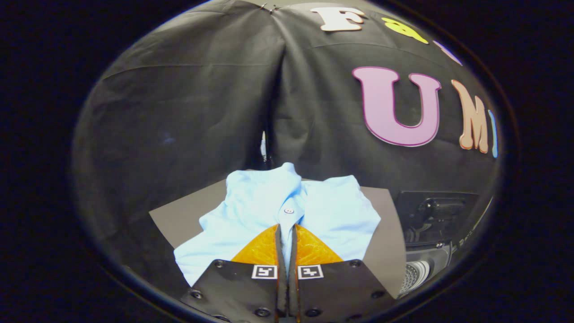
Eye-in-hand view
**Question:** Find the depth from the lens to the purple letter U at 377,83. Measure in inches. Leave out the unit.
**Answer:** 12.8

